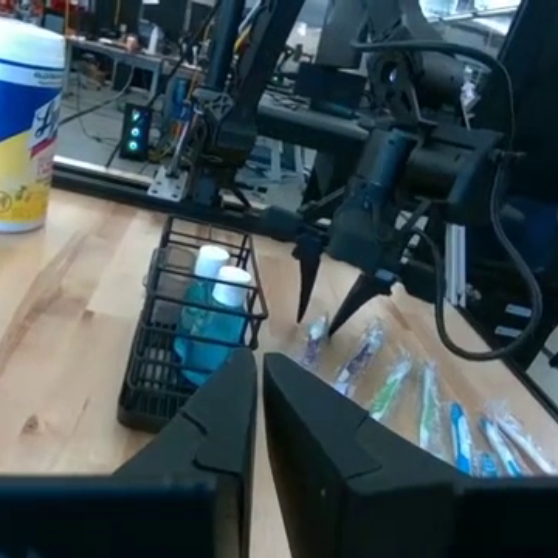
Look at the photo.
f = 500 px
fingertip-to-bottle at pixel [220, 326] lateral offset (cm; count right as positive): -0.6
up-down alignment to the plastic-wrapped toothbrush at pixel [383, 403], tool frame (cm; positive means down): 22.6
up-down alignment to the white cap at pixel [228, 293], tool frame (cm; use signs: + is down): 8.3
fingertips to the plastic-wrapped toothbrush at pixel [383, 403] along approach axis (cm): 33.2
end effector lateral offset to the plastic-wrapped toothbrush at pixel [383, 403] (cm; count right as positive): 15.8
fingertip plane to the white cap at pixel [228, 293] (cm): 26.3
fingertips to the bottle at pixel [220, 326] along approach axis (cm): 25.6
